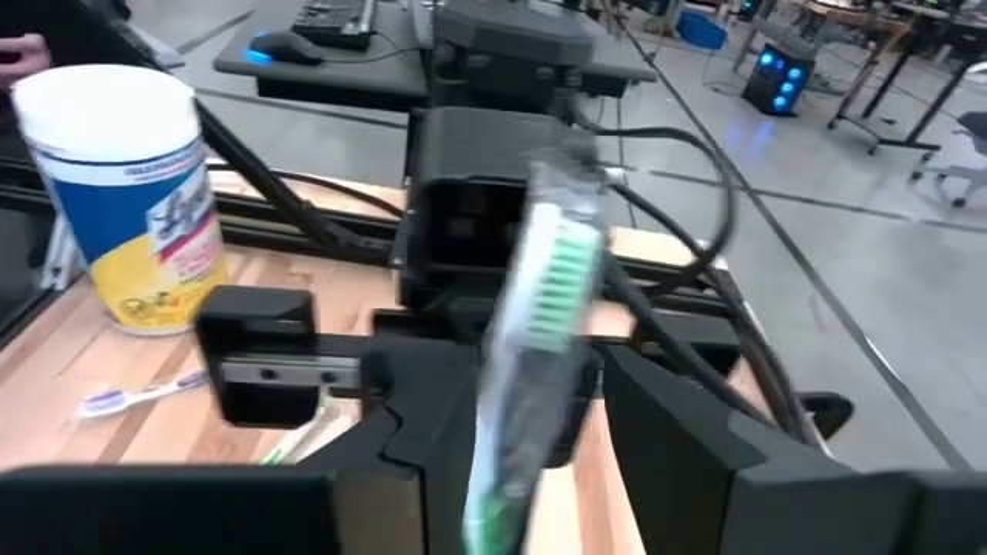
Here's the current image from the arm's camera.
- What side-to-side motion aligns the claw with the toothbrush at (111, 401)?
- Left by 0.311 metres.
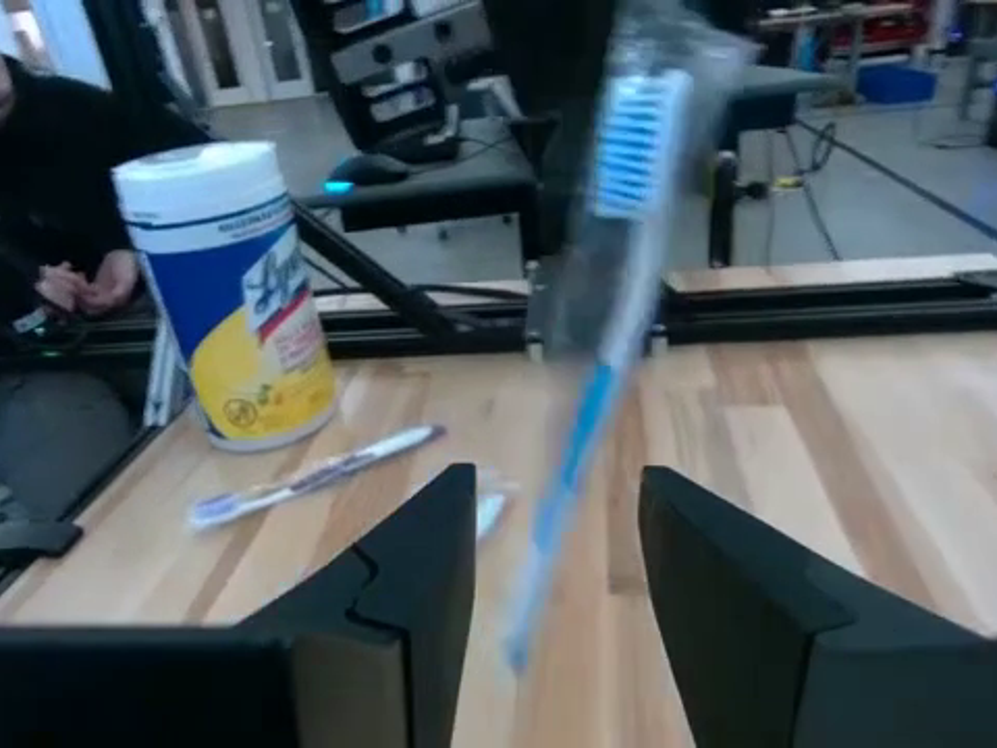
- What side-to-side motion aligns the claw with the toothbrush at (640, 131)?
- Right by 0.020 metres.
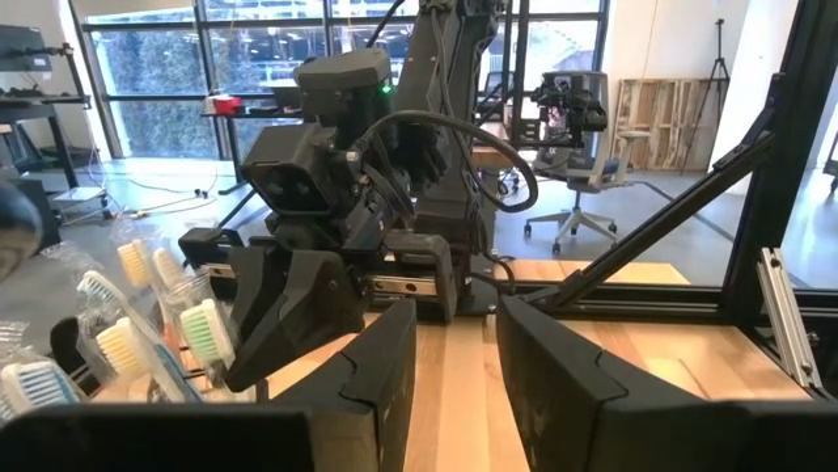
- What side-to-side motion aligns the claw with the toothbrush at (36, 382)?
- Left by 0.164 metres.
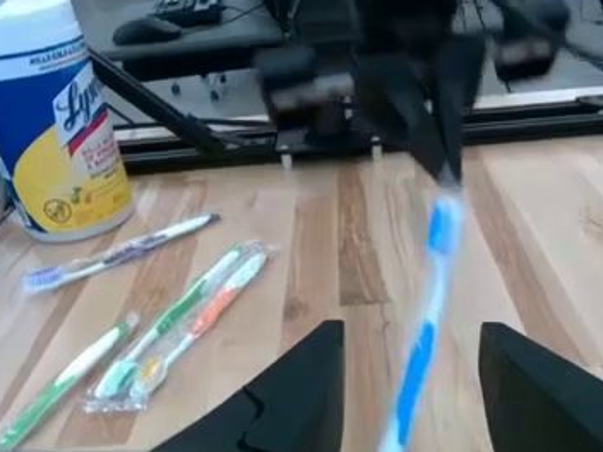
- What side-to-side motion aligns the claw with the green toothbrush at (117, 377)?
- Left by 0.173 metres.
